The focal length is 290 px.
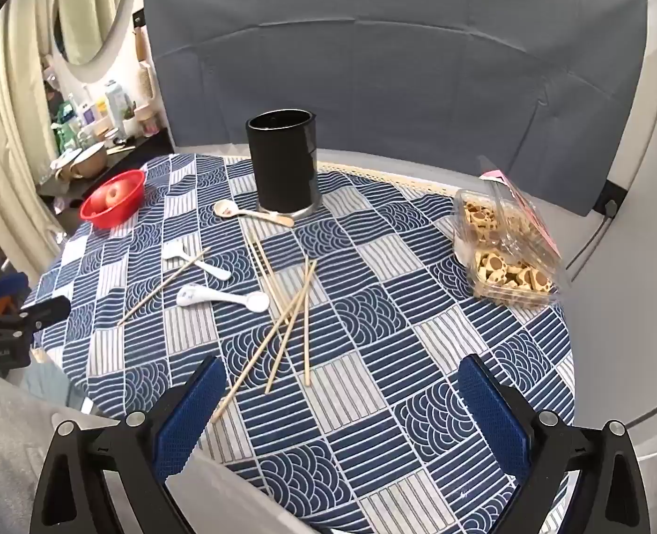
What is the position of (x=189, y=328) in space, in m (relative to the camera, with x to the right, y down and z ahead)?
(-0.179, 0.077, 0.334)

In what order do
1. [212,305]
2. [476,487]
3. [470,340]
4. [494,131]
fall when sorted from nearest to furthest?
1. [476,487]
2. [470,340]
3. [212,305]
4. [494,131]

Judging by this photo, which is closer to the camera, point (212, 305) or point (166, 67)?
point (212, 305)

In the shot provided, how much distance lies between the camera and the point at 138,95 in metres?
0.614

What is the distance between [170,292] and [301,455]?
0.285m

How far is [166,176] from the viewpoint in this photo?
0.606 metres

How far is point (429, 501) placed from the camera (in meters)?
0.196

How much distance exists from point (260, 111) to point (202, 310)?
1.601 feet

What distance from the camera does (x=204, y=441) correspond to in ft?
0.793

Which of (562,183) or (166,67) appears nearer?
(562,183)

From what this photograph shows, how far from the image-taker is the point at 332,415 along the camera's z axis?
0.264 meters

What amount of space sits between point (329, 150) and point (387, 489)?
2.079ft

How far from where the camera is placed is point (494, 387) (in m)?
0.079

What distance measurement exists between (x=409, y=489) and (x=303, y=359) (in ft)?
0.598

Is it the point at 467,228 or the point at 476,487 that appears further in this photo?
the point at 467,228

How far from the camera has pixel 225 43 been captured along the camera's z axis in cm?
47.7

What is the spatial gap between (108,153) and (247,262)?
0.712 metres

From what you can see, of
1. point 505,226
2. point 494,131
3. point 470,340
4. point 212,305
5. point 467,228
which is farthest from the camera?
point 494,131

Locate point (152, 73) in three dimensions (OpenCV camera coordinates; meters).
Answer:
(-0.499, -0.549, 0.564)

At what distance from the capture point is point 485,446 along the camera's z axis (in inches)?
8.87

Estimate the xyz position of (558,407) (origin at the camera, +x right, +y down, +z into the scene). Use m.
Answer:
(0.282, 0.170, 0.237)

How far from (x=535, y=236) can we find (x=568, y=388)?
8.22 inches

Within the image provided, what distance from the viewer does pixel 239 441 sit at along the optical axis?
245 mm
